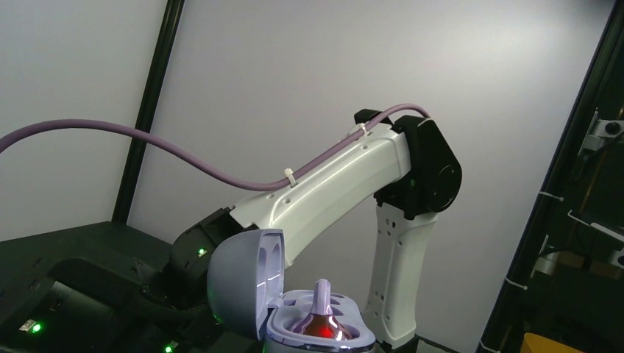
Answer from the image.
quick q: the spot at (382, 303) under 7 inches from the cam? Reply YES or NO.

NO.

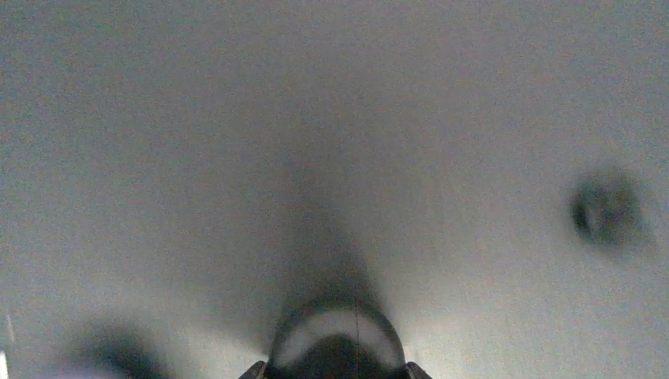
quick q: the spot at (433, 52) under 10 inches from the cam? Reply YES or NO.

YES.

